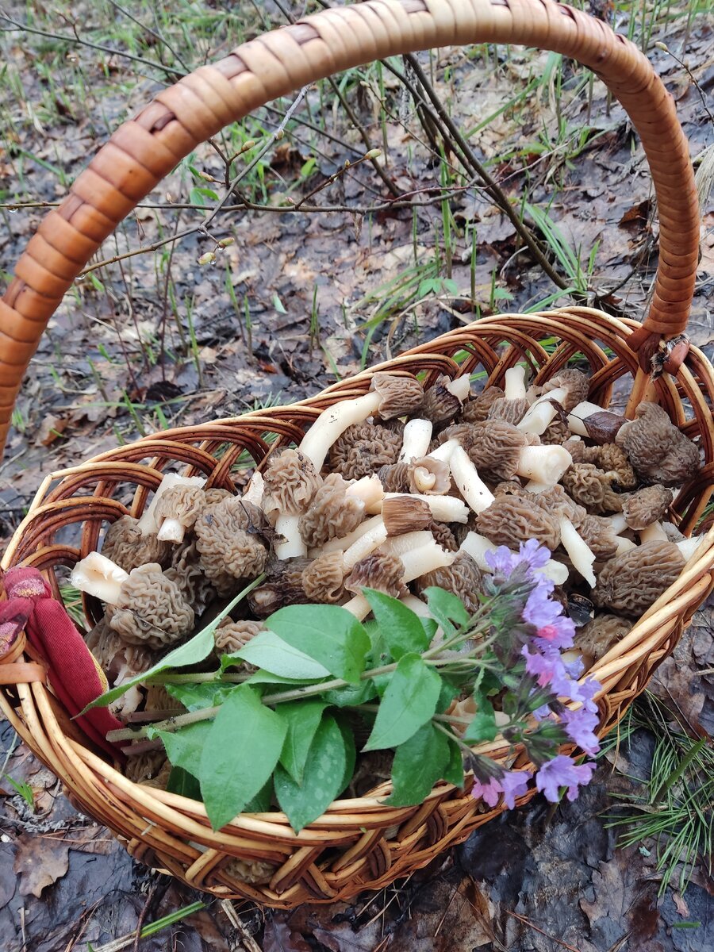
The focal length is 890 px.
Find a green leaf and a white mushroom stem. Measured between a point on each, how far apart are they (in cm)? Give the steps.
Green leaf: at (179, 653), depth ≈ 41.4 cm
White mushroom stem: at (487, 546), depth ≈ 49.6 cm
Gap in the image plane ≈ 16.1 cm
Depth gap = 49.6 - 41.4 = 8.2 cm
Distance = sqrt(gap in the image plane^2 + depth gap^2) = sqrt(16.1^2 + 8.2^2) = 18.1 cm
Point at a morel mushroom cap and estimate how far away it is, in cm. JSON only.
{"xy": [638, 577], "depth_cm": 47.5}
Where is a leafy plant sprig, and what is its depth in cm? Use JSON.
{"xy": [385, 701], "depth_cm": 35.1}
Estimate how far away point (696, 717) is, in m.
0.54
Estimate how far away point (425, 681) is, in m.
0.36
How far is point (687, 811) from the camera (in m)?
0.50
